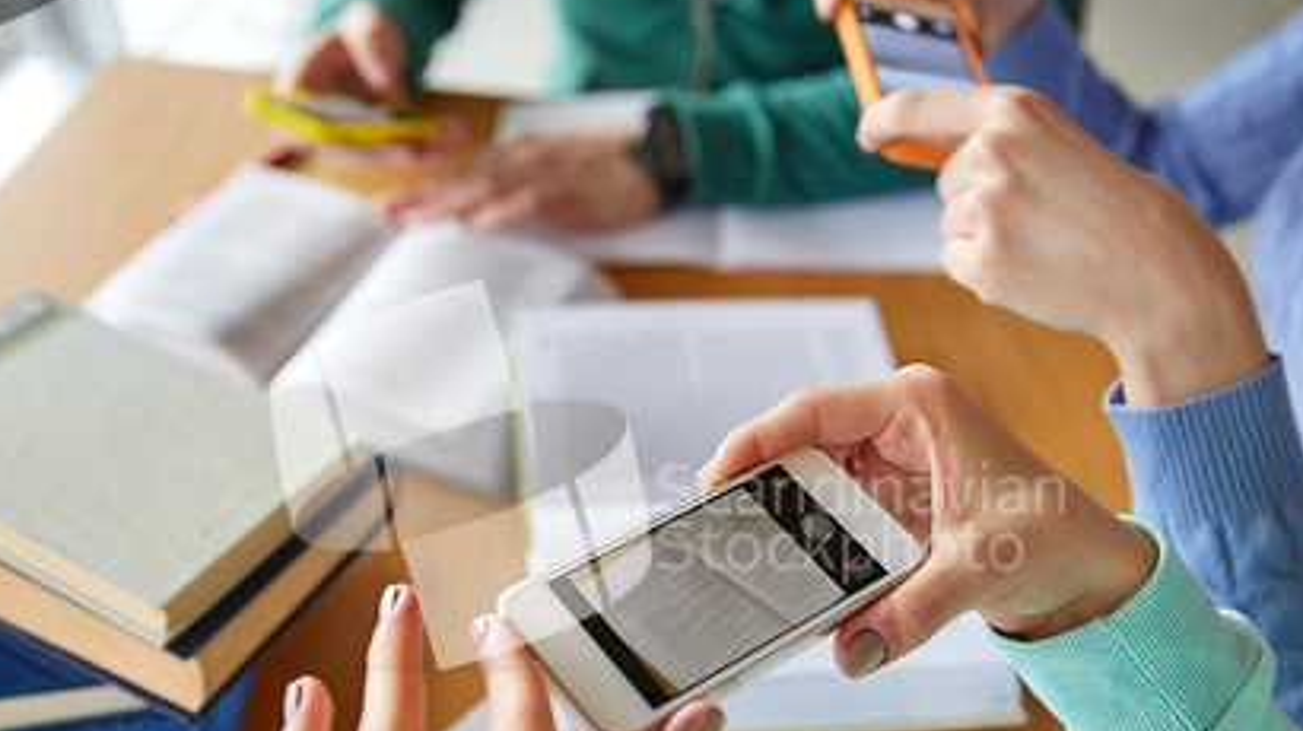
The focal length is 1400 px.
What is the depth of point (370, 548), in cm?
59.6
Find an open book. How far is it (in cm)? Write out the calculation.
Pixel: (347, 313)
Edge pixels: (138, 255), (614, 293)
Size in pixels = sqrt((614 - 138)**2 + (293 - 255)**2) = 478 px
Actual size ~ 25.4 cm
Depth = focal length * actual size / size in pixels = 1400 * 25.4 / 478 = 74.4 cm
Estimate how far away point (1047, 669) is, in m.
0.52
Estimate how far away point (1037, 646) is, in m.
0.51
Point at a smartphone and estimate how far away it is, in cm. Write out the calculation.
Pixel: (707, 595)
Edge pixels: (548, 672), (885, 513)
Size in pixels = sqrt((885 - 548)**2 + (672 - 513)**2) = 373 px
Actual size ~ 12.6 cm
Depth = focal length * actual size / size in pixels = 1400 * 12.6 / 373 = 47.3 cm
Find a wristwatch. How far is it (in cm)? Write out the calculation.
Pixel: (662, 154)
Edge pixels: (653, 109), (675, 204)
Size in pixels = sqrt((675 - 653)**2 + (204 - 109)**2) = 98 px
Actual size ~ 6.1 cm
Depth = focal length * actual size / size in pixels = 1400 * 6.1 / 98 = 87.1 cm
